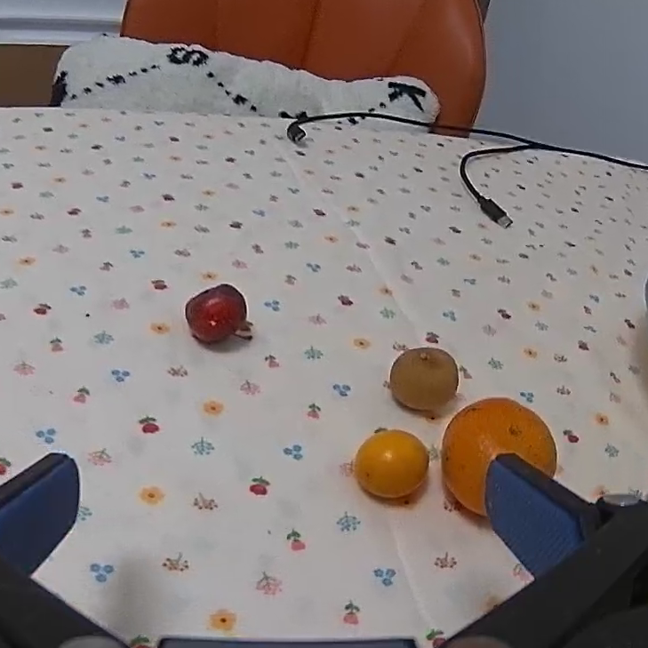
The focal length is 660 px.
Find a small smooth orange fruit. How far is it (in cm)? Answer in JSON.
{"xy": [393, 462], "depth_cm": 22.1}
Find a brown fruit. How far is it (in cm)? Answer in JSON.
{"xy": [423, 374], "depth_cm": 25.7}
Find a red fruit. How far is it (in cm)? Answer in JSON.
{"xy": [215, 314], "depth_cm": 26.8}
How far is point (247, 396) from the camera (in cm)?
25.9
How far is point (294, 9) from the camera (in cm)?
85.4
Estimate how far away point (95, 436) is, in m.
0.228
